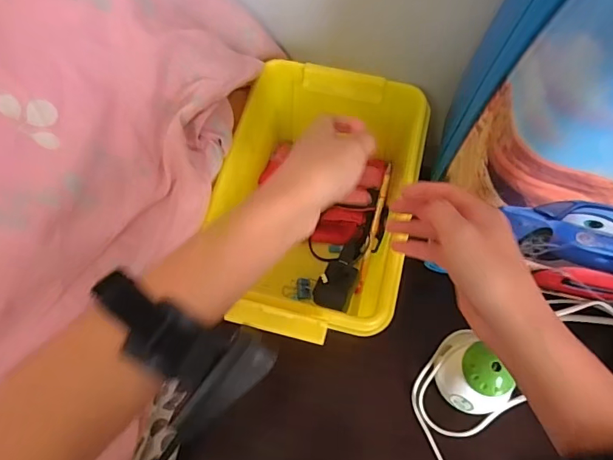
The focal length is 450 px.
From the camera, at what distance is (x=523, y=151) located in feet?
0.959

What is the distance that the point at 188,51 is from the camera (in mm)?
410

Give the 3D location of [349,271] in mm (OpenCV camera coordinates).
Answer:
(52, 50, 546)

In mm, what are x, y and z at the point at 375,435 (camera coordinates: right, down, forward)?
(94, 281, 613)

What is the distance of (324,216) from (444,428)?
0.282 metres

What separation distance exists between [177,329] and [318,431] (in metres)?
0.460

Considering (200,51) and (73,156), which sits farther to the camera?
(200,51)

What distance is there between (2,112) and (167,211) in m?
0.136

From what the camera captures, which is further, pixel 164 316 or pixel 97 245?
pixel 97 245

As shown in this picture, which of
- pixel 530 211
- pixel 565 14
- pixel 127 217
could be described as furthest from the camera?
pixel 127 217

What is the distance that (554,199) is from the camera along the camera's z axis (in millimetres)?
308

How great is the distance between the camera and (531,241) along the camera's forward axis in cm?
37.2

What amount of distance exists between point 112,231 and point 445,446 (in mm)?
415

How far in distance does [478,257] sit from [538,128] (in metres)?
0.090

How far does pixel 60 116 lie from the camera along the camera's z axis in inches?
14.06

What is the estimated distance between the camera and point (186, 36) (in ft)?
1.349

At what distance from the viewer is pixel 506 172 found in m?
0.316

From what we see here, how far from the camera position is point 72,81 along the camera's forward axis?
1.184 ft

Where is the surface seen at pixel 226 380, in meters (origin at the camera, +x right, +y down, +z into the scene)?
(-0.047, 0.090, 0.270)

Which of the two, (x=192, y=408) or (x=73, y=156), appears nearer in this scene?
(x=192, y=408)

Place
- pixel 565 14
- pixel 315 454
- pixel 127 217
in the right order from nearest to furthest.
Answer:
pixel 565 14, pixel 127 217, pixel 315 454

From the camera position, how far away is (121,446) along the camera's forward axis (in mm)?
357
